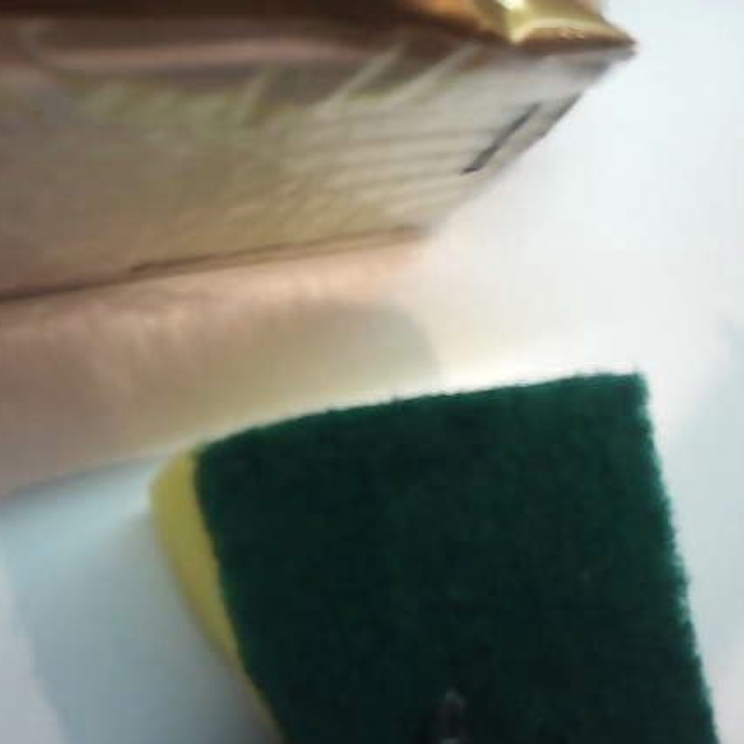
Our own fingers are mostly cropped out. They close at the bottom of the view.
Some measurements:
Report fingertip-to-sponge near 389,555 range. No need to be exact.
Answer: 1 inch.
